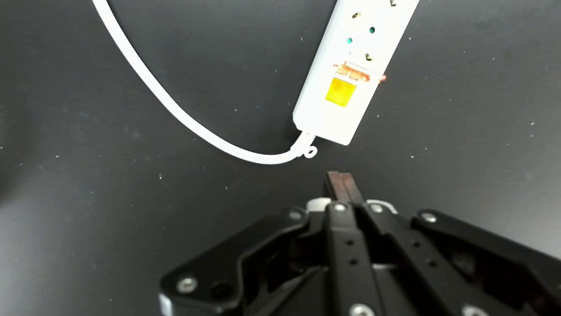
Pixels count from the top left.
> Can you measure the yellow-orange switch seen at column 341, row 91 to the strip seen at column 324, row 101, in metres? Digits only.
0.015
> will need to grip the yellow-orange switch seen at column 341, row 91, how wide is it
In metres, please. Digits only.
0.019
